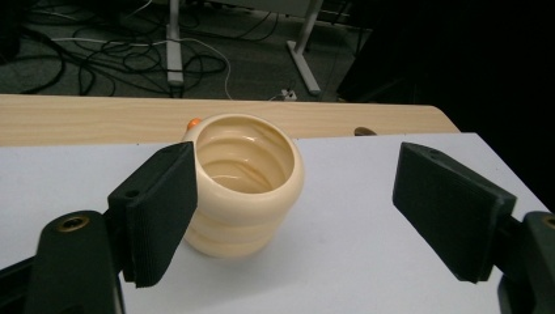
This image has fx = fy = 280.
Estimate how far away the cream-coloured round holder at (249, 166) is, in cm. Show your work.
Real size ≈ 12.6 cm
Edge pixels: (242, 114), (244, 255)
Apparent size = √((244 - 242)² + (255 - 114)²) = 141 px
Distance = focal length · real size / apparent size = 280 · 12.6 / 141 = 25.0 cm
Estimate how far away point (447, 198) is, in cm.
8.0
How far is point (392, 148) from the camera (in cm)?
44.0
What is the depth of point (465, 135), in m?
0.533
